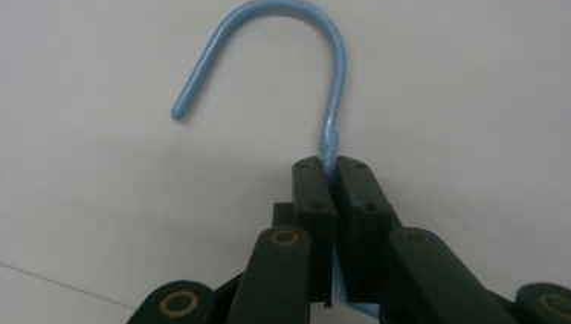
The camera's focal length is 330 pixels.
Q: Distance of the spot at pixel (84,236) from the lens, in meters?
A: 0.127 m
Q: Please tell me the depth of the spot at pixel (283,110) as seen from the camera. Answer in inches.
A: 4.6 in
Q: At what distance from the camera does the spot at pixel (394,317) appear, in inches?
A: 2.6 in
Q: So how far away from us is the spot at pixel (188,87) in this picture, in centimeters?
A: 12.1 cm
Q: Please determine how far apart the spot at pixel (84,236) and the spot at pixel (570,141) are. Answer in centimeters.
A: 17.3 cm
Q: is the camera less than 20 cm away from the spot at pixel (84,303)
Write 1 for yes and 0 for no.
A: 1
